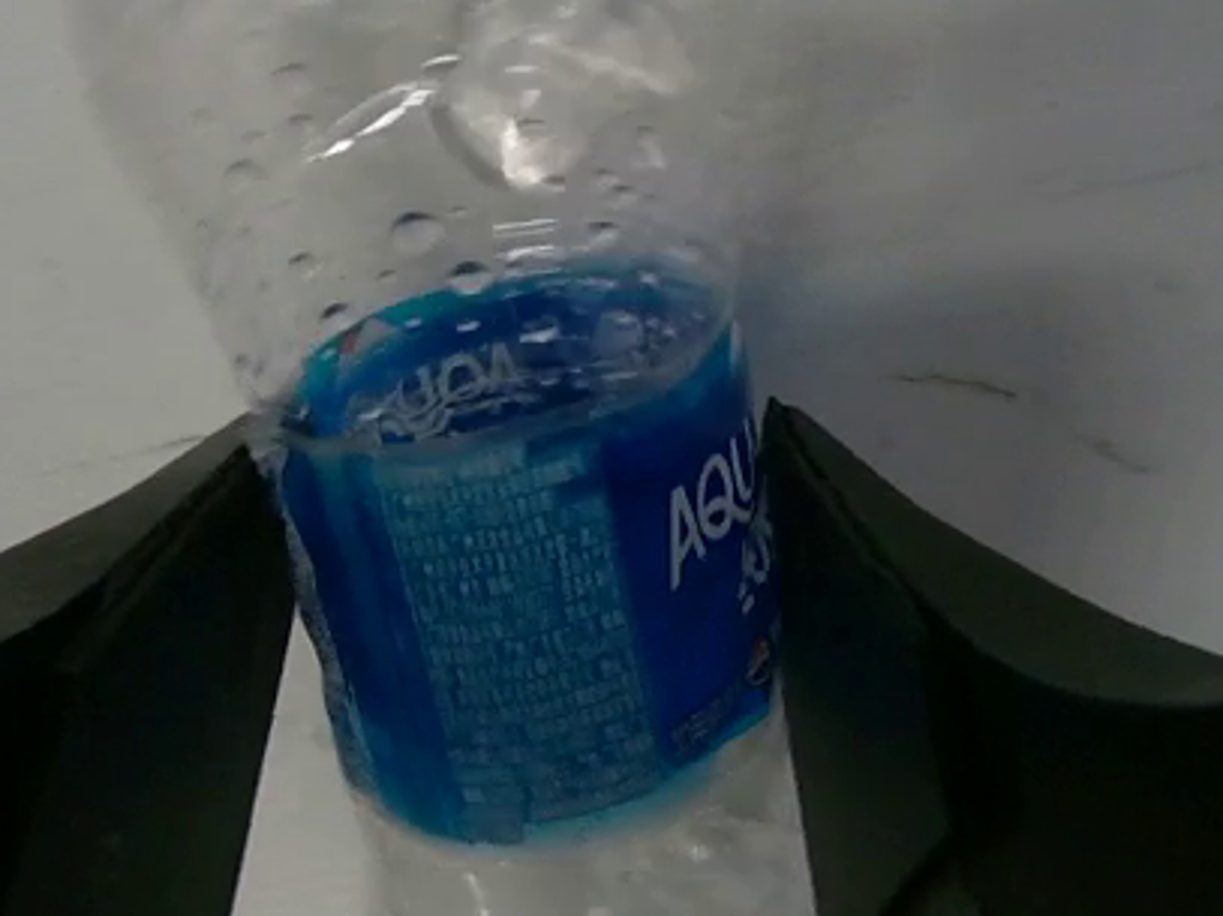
Input: What's the blue label's width?
1. 7.2 centimetres 2. 2.0 centimetres 3. 4.7 centimetres 4. 3.1 centimetres
Output: 3. 4.7 centimetres
